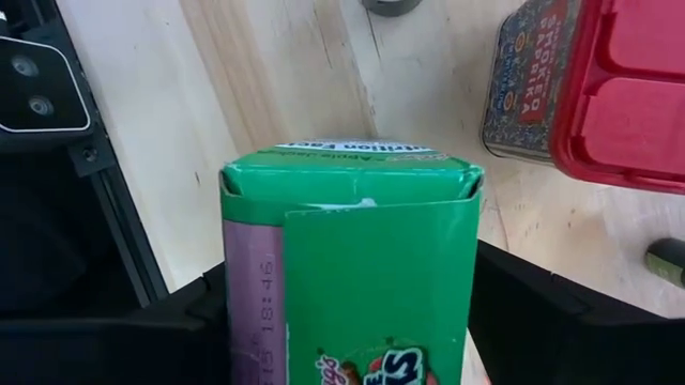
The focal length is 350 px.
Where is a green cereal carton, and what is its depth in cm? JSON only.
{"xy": [353, 268], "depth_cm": 6.0}
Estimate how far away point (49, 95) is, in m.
0.16
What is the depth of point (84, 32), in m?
0.18
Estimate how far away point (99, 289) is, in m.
0.21
